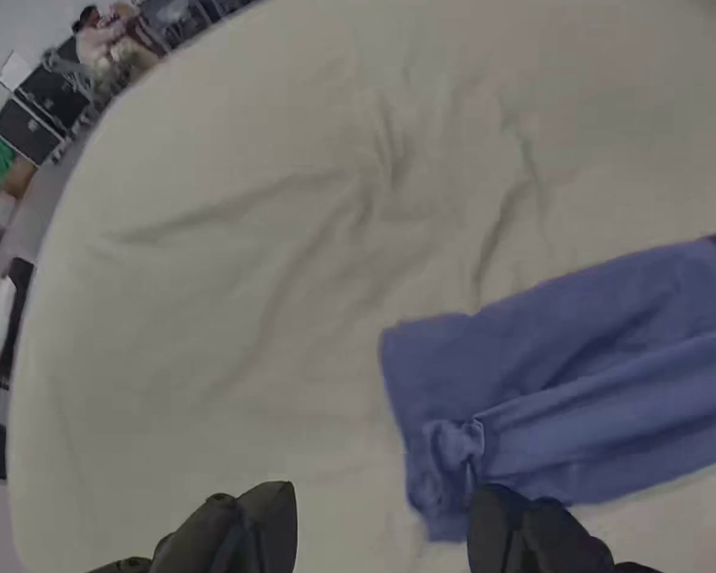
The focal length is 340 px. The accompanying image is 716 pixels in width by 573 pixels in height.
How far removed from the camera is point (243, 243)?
340mm

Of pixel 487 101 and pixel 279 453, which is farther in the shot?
pixel 487 101

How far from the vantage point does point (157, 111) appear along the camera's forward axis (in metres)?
0.68

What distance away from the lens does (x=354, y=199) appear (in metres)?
0.31

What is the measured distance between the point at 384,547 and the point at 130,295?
411mm

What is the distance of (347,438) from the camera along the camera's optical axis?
0.741 ft

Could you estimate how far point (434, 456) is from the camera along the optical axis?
0.20 meters

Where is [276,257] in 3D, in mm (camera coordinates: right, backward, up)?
(-75, -315, 28)

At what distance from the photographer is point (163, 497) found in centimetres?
26.4

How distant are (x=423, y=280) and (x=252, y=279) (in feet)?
0.52

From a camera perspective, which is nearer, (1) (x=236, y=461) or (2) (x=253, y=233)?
(1) (x=236, y=461)

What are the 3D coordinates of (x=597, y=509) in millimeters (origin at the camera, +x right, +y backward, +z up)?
(159, -157, -144)

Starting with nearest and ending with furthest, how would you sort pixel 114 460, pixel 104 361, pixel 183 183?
pixel 114 460
pixel 104 361
pixel 183 183

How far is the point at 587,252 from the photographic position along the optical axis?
22.2 centimetres

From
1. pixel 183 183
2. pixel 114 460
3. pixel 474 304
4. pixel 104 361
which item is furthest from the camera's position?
pixel 183 183

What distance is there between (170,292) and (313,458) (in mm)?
251

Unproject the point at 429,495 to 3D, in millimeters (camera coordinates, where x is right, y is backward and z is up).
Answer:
(45, -191, -135)

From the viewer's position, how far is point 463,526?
0.576 ft

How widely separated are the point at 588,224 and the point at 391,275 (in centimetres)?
16.4

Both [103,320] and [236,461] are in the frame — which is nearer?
[236,461]

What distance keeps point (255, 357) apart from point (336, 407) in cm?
8.7

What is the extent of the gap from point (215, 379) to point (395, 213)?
0.21 metres

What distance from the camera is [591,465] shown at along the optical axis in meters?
0.17
